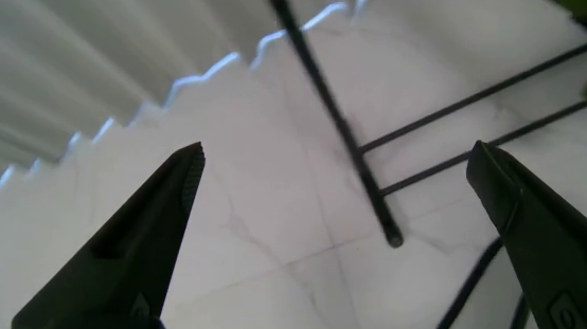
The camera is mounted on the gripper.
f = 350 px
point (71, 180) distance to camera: 4.5 feet
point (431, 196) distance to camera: 2.8 feet
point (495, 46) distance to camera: 3.1 feet
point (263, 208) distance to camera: 3.3 feet
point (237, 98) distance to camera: 4.1 feet
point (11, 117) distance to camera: 4.1 feet
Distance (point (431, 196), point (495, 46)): 1.6 feet
